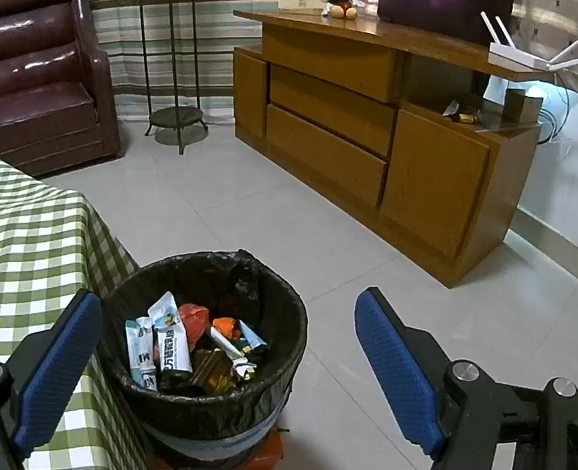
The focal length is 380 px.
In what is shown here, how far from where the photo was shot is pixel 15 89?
1.52 m

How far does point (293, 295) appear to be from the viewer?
0.42 meters

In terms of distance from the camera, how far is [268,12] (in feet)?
4.54

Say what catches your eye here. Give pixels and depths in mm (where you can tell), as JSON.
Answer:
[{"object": "black-lined trash bin", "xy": [279, 309], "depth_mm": 438}, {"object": "plant stand", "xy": [170, 41]}, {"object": "long wooden cabinet", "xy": [365, 129], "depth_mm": 1202}]

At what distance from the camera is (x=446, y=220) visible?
1.06m

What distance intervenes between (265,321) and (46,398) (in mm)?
397

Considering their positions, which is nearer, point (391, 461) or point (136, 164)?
point (391, 461)

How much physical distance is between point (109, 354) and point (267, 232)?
1.03m

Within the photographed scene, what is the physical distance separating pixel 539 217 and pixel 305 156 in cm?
101.6

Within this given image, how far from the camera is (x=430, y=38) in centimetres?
104.2

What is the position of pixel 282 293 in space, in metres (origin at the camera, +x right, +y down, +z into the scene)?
(-0.006, 0.067, 0.433)

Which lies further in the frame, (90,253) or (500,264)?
(500,264)

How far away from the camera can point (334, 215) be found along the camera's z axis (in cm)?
144.8

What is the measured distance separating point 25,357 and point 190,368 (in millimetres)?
325

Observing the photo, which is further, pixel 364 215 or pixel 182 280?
pixel 364 215

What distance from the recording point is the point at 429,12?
125.4 centimetres

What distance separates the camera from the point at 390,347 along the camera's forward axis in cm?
9.7

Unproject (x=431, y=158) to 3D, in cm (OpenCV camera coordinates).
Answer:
(40.9, -20.5, 102.1)
